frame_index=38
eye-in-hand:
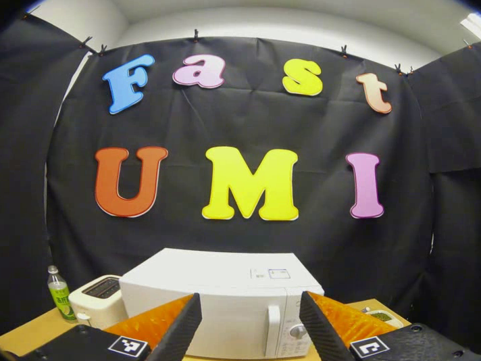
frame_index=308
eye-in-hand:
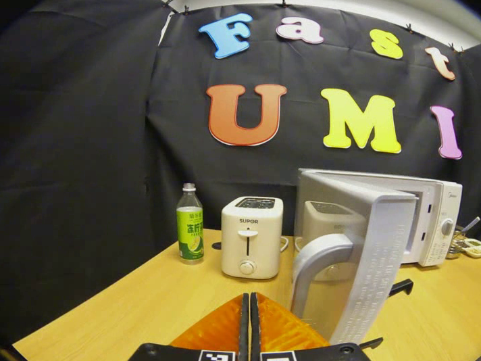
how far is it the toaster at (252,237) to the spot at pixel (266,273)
9.2 cm

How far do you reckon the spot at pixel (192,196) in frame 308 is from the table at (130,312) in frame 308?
28.9 cm

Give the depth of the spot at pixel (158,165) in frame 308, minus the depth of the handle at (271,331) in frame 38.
51.3 cm

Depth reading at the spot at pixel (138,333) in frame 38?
7.5 cm

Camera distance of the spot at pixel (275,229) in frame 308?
37.9 cm

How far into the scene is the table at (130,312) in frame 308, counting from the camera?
24.5 cm

